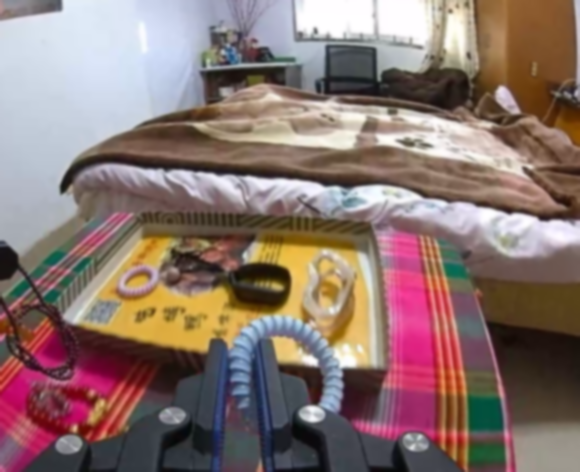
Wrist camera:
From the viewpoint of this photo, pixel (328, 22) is 249 centimetres away.
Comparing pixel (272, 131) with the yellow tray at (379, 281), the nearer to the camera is the yellow tray at (379, 281).
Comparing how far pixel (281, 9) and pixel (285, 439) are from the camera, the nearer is pixel (285, 439).
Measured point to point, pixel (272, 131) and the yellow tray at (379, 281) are 85 centimetres apart.
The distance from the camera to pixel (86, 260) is 41 centimetres.
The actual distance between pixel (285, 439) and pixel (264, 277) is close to 30 centimetres.
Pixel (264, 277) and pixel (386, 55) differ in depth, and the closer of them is pixel (264, 277).
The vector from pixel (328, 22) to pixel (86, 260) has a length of 289 centimetres.
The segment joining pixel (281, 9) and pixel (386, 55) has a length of 97 centimetres.
